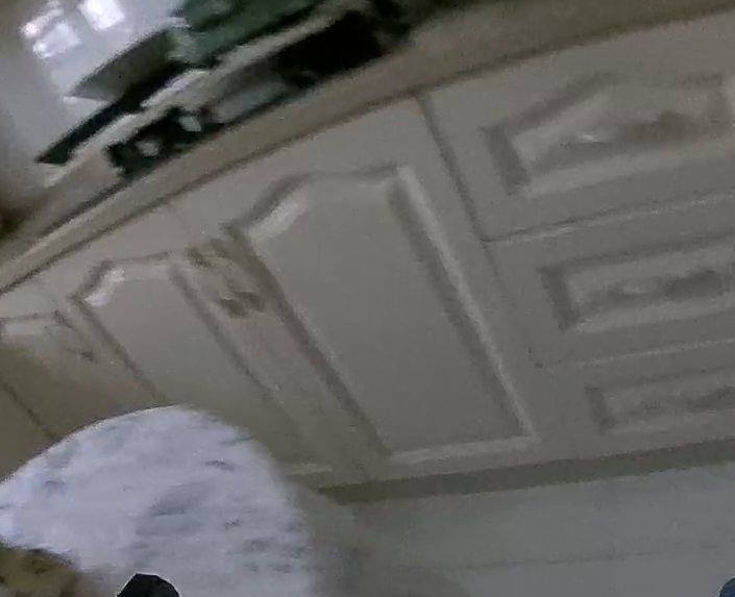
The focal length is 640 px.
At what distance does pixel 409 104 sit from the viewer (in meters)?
0.725

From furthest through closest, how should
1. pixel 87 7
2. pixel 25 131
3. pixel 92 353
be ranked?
pixel 25 131 → pixel 87 7 → pixel 92 353

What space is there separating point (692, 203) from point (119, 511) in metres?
0.680

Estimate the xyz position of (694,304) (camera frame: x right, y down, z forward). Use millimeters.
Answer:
(430, -1, 775)

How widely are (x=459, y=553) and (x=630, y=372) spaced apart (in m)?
0.463

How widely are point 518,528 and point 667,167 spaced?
68.7cm

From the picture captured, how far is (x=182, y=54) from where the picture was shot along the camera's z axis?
2.917 ft

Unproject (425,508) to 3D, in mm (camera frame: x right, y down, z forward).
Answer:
(109, 404, 1190)

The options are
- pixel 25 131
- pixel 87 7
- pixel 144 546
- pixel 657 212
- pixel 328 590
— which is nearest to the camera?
pixel 328 590

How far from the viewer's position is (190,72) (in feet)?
3.177

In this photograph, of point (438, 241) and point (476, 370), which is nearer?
point (438, 241)

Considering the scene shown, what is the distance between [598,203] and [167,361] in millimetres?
793

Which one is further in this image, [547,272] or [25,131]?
[25,131]

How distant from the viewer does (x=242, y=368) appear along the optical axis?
1096 millimetres

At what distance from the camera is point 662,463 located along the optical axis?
0.997 metres

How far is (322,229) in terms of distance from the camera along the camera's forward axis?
2.852 ft

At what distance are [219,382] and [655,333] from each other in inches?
29.30

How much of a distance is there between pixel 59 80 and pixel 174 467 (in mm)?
1478

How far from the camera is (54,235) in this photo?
102.0 centimetres

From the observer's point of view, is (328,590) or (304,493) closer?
(328,590)

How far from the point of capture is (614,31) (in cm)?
60.1

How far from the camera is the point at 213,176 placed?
861mm

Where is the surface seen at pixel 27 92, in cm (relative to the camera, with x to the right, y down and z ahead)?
(-95.3, -59.9, 155.8)
